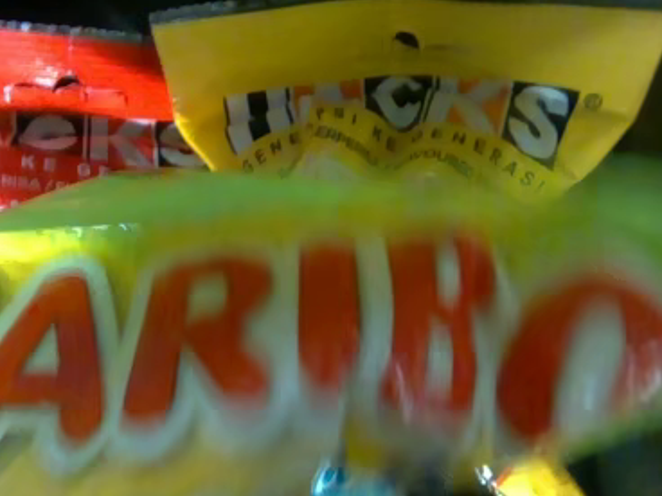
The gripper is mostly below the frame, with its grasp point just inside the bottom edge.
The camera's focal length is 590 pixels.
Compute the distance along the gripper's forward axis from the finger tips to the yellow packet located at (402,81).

76 millimeters more.

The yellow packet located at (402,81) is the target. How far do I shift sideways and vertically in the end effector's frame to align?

Shift 30 millimeters right and 54 millimeters up.

